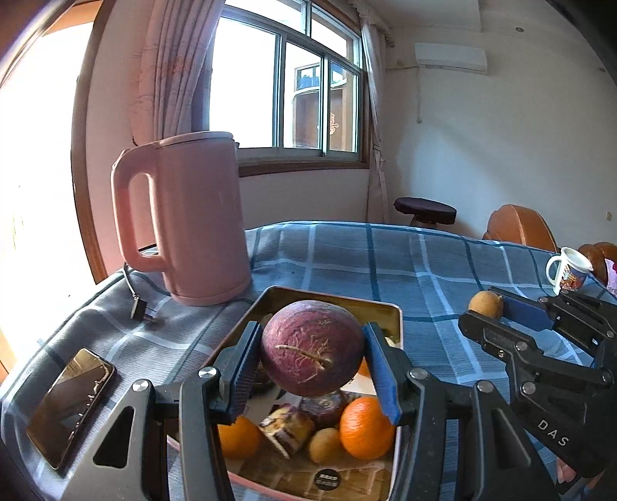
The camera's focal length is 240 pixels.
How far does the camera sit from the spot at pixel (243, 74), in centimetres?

The camera is separated from the spot at pixel (243, 74) by 97.6 centimetres.

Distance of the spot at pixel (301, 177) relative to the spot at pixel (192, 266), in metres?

The distance of the spot at pixel (192, 266) from the spot at pixel (301, 177) is about 1.371 metres.

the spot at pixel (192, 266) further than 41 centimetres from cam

no

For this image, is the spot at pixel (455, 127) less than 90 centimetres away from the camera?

no

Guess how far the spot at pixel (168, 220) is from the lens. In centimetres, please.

Along the camera's viewing axis, the spot at pixel (168, 220) is 25.3 centimetres out.

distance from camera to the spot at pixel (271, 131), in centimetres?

Relative to the camera, the spot at pixel (271, 131) sits at a depth of 131.7 centimetres.

